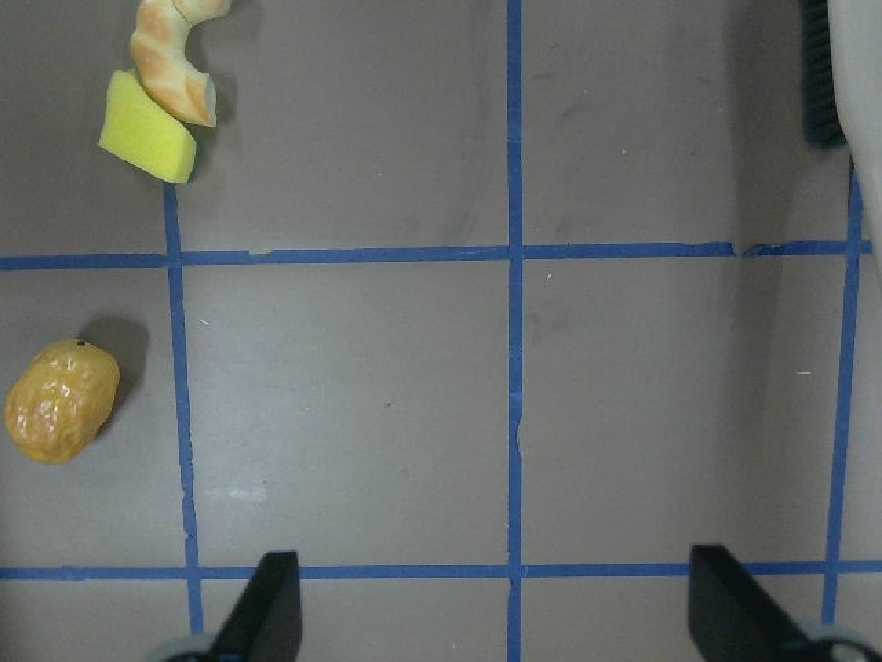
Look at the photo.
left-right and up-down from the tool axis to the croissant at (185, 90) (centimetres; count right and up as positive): -18.2, 19.1
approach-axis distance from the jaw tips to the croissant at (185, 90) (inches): 10.8
